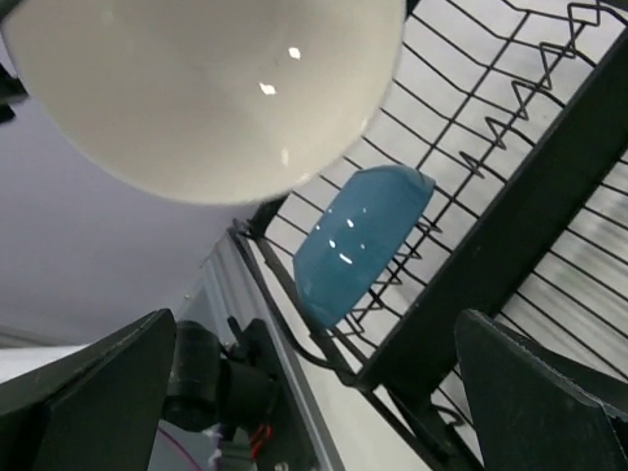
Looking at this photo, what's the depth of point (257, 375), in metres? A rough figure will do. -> ~0.50 m.
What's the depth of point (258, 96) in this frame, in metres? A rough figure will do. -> ~0.20 m.
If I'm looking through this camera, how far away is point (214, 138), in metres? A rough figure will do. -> ~0.19 m.
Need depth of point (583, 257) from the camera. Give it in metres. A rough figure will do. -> ~0.34 m.
